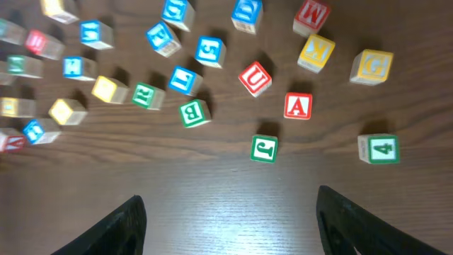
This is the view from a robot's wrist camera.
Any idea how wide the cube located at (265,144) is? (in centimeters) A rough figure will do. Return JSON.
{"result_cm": 3}
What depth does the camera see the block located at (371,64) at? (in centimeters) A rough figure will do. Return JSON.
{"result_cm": 25}
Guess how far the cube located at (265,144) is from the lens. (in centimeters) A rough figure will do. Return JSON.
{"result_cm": 28}
